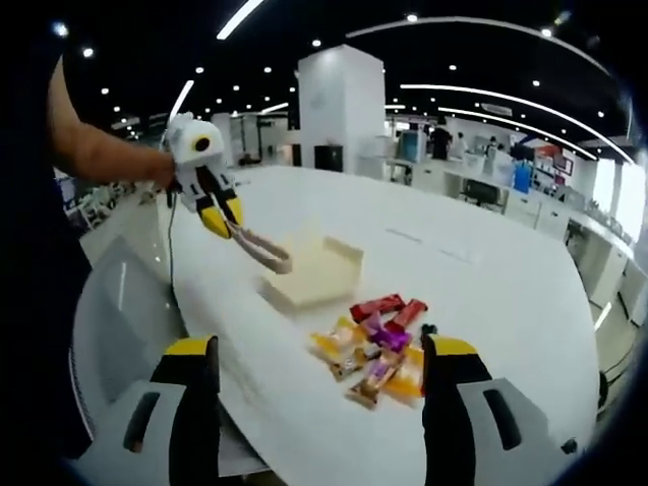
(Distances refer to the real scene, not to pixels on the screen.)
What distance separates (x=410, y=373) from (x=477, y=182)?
3175mm

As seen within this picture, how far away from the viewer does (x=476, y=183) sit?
2.425 m

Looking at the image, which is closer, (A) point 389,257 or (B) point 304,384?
(B) point 304,384

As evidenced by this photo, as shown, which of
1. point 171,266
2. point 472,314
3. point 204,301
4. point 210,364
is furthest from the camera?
point 171,266

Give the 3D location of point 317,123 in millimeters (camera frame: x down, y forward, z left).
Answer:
(-1924, 3098, 92)

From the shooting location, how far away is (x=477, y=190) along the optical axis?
245.8 cm

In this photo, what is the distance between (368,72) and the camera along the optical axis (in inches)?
104.87

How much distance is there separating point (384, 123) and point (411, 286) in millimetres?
3662

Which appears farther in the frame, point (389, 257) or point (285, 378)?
point (389, 257)

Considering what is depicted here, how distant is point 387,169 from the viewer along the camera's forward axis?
362.1 centimetres

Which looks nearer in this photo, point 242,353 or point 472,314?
point 242,353

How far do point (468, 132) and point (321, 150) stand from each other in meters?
5.140

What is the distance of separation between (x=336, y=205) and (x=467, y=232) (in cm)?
50.7

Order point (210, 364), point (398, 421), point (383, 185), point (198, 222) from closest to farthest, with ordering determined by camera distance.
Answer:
point (210, 364)
point (398, 421)
point (198, 222)
point (383, 185)

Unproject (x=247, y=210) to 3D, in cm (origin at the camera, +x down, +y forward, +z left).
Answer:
(-12.9, 82.1, 30.5)

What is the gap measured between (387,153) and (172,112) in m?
5.144

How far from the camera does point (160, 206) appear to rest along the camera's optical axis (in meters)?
1.009

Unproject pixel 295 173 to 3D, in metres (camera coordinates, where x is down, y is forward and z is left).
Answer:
(-0.531, 1.577, 0.216)

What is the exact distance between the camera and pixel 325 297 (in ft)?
1.220

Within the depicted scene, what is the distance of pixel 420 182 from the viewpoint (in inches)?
90.86

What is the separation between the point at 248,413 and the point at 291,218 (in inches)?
24.43

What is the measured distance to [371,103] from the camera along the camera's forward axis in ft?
9.582

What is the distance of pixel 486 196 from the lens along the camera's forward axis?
7.861 feet
